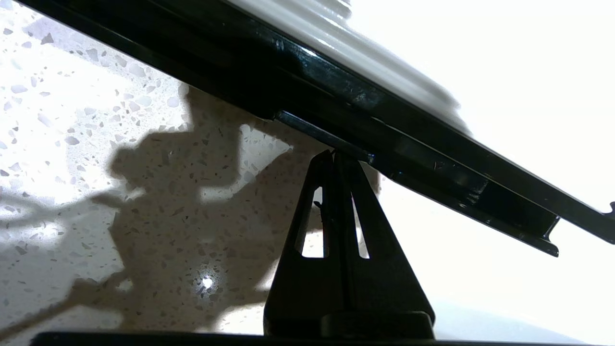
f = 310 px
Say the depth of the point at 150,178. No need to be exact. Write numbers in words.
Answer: fifteen centimetres
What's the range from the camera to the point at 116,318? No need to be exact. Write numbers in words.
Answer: sixteen centimetres
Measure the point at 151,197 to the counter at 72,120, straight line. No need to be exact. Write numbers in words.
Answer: five centimetres
